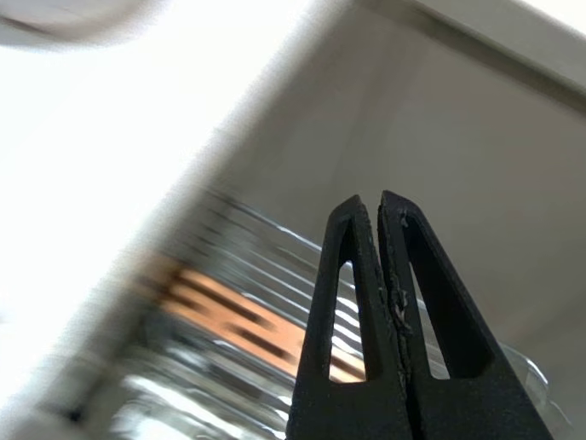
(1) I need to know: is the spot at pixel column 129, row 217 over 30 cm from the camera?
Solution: no
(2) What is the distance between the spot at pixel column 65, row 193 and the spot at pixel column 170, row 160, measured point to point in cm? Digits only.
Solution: 4.5
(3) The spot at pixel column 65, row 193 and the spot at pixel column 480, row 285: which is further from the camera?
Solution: spot at pixel column 480, row 285
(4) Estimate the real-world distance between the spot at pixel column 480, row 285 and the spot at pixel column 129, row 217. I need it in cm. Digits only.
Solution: 50.7
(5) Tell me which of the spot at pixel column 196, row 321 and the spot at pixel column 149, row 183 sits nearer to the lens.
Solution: spot at pixel column 149, row 183
